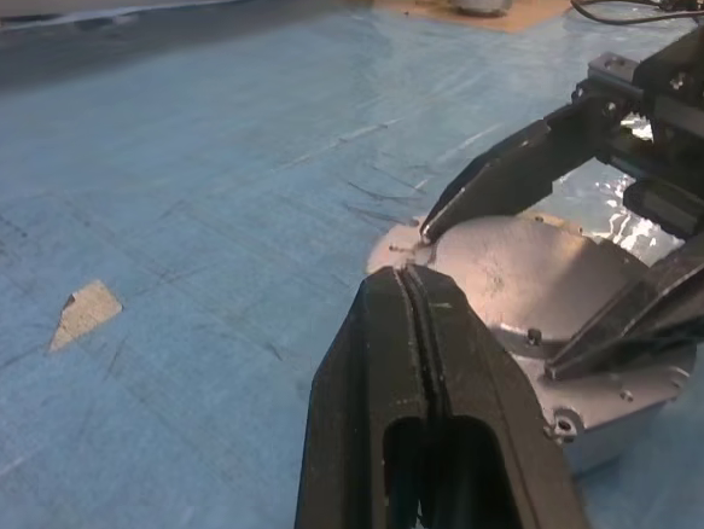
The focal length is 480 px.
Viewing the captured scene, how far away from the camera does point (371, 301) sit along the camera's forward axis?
0.081 meters

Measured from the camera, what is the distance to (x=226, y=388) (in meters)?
0.154

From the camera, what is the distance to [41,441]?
138 millimetres

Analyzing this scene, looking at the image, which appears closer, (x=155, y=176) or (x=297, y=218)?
(x=297, y=218)

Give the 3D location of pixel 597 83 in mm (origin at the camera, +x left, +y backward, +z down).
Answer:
(-83, -158, -61)

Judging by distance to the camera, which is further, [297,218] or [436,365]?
[297,218]

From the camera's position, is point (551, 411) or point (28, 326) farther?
point (28, 326)

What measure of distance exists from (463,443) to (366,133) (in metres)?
0.286

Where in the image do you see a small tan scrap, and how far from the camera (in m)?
(83, 310), 0.181 m

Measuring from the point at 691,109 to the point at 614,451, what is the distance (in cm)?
9.9

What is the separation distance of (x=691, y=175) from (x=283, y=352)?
0.467ft

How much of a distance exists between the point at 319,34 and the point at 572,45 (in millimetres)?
300

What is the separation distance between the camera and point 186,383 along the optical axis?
0.510ft

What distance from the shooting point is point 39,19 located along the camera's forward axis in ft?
1.823

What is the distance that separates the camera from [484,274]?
0.134 meters

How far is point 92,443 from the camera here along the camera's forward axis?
0.138 metres

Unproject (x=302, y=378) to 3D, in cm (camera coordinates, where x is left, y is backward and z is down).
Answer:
(1.7, -15.8, 3.8)

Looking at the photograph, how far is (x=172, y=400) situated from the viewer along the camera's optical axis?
0.492 feet
